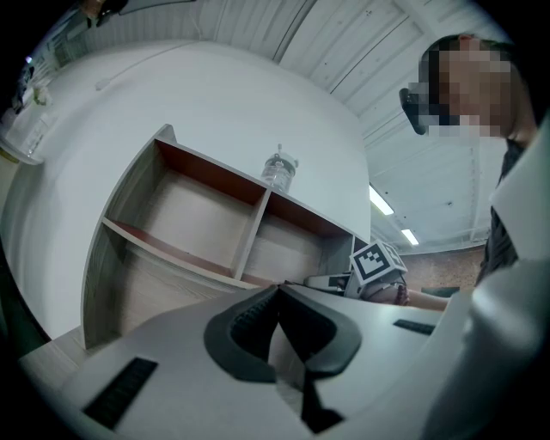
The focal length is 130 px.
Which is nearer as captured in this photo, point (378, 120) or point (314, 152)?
point (314, 152)

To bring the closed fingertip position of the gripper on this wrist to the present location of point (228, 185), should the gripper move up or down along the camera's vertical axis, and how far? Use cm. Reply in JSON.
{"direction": "up", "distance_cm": 14.8}

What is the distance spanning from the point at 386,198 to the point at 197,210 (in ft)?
10.20

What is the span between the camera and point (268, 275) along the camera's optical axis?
378 mm

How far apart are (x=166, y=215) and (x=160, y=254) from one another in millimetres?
165

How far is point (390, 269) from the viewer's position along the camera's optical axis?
0.510ft

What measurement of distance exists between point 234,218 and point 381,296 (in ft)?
1.25

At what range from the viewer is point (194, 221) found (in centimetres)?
32.0

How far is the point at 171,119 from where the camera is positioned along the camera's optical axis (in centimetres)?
33.9

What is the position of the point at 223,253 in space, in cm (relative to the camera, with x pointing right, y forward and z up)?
(-14.5, 33.6, -8.7)

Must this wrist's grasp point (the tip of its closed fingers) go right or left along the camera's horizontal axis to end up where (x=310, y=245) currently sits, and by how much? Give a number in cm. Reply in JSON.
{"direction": "right", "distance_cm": 12.0}

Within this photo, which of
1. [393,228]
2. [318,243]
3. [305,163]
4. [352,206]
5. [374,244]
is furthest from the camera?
[393,228]

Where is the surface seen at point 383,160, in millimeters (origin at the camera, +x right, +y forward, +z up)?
(1632, 1519, 930)

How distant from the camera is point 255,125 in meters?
0.48

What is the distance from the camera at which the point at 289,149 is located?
525 millimetres

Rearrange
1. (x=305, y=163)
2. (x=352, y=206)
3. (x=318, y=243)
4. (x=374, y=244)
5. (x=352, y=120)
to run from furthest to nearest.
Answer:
(x=352, y=120) → (x=352, y=206) → (x=305, y=163) → (x=318, y=243) → (x=374, y=244)

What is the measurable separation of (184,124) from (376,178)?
2.60 meters

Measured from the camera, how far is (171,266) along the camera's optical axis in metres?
0.27

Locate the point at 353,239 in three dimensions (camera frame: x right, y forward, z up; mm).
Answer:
(248, 376, -57)

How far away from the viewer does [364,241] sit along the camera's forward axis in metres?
0.40

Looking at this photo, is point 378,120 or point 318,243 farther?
point 378,120

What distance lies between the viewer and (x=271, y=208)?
1.244 feet

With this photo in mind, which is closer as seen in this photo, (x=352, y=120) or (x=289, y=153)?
(x=289, y=153)

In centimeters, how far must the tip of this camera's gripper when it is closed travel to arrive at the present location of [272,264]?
29.3

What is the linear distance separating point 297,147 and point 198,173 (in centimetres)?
45.1

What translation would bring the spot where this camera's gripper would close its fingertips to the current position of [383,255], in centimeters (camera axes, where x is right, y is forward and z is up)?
(17.2, 6.6, -0.4)

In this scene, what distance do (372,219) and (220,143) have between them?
3.71 metres
